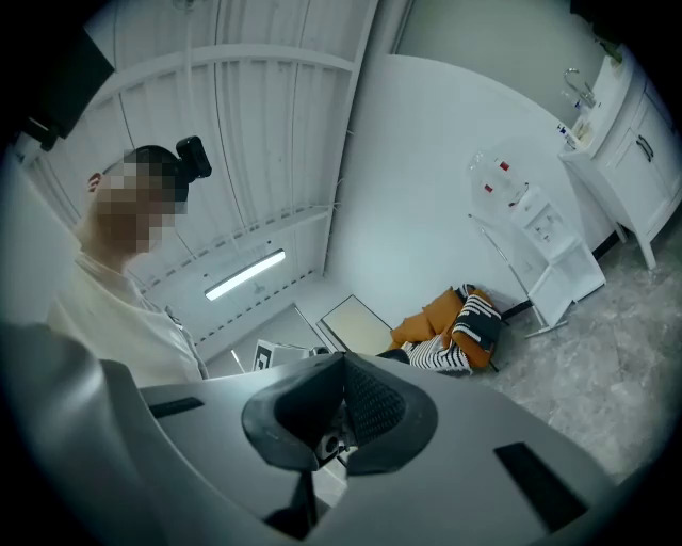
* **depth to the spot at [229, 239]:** 1.8 meters
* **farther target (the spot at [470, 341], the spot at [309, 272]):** the spot at [309, 272]
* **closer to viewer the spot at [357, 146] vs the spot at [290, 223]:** the spot at [357, 146]
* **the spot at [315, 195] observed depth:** 2.3 meters
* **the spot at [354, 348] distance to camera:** 2.9 meters
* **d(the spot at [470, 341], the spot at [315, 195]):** 2.6 meters
